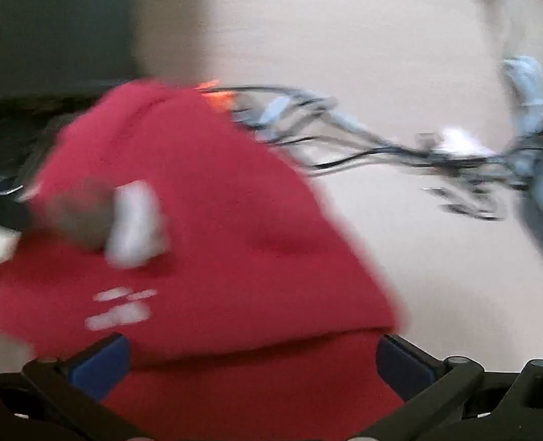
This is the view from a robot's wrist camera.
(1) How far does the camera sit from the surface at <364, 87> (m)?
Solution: 0.463
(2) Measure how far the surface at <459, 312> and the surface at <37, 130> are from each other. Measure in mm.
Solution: 508
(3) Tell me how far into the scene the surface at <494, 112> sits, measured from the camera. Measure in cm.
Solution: 44.1
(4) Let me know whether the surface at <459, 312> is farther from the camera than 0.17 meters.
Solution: Yes.
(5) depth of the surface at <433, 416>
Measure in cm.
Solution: 6.3
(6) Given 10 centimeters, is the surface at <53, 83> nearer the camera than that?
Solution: No.
